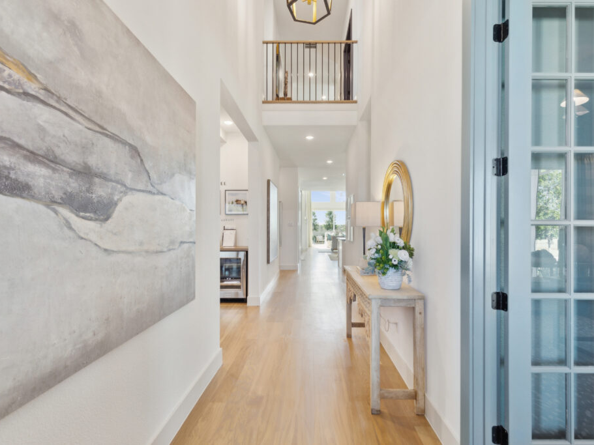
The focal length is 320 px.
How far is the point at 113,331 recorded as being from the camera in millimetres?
1290

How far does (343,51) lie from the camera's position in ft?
24.0

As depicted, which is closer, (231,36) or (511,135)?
(511,135)

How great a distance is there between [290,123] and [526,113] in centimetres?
396

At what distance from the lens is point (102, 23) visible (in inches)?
47.9

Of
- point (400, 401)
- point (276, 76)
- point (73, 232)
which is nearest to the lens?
point (73, 232)

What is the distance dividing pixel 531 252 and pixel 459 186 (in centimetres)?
47

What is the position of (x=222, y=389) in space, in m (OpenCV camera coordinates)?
(-0.56, 1.28, 2.44)

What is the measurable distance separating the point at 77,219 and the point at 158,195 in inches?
22.5

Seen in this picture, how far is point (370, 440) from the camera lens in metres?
1.86

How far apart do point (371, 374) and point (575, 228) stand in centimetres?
147

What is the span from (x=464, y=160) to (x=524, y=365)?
3.41ft

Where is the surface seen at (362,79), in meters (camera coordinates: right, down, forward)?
(0.98, -2.12, 4.66)

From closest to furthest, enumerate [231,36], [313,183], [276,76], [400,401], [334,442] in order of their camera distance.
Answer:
[334,442] < [400,401] < [231,36] < [276,76] < [313,183]

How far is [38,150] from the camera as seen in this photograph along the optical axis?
0.95m

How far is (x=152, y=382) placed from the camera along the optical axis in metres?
1.67

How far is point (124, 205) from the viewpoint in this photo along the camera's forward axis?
136cm

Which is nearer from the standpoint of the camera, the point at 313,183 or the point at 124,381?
the point at 124,381

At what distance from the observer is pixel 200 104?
2344mm

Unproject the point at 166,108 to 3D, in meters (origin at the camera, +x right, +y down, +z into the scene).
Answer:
(-0.70, -0.62, 1.74)

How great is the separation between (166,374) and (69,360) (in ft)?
2.81

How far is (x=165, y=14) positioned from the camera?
69.8 inches

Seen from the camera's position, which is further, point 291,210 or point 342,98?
point 291,210
